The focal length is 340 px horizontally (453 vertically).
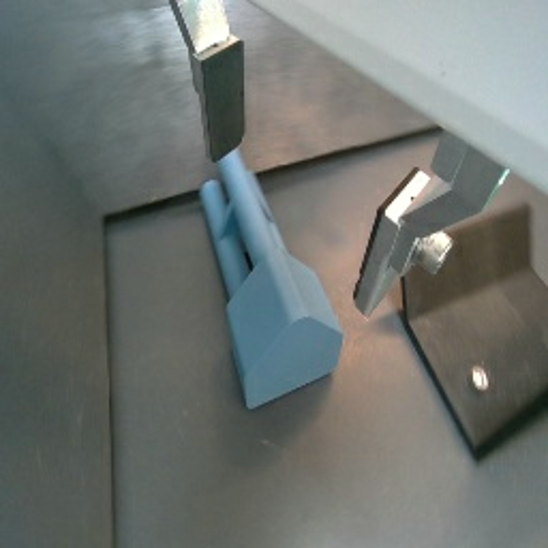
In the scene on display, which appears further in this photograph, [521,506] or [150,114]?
[150,114]

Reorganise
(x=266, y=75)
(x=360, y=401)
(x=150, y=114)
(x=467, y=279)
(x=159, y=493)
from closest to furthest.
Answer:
(x=159, y=493) → (x=360, y=401) → (x=467, y=279) → (x=150, y=114) → (x=266, y=75)

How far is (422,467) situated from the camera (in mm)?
200

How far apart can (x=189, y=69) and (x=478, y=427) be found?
29.6cm

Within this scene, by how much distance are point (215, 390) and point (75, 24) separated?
24.1 centimetres

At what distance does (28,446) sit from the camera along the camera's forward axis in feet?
0.528

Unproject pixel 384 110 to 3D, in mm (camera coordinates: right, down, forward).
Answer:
(118, -126, 338)

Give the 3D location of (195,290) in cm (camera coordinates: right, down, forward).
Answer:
(-5.5, 0.8, 25.8)

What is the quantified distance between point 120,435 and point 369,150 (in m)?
0.296

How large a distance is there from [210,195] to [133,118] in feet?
0.267

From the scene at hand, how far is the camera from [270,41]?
304mm

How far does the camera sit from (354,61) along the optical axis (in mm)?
73

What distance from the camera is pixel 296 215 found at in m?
0.299

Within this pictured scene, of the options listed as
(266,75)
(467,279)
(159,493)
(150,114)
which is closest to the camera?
(159,493)

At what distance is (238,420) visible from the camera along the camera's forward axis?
0.211 metres

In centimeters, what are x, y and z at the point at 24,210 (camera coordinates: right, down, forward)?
(-16.1, -3.3, 22.0)

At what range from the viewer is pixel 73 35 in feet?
0.864

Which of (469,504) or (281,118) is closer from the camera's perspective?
(469,504)

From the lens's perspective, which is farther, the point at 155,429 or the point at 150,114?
the point at 150,114

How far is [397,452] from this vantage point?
204 millimetres

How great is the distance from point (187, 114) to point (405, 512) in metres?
0.273

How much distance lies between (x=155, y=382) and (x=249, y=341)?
0.075 meters

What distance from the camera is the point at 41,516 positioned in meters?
0.152
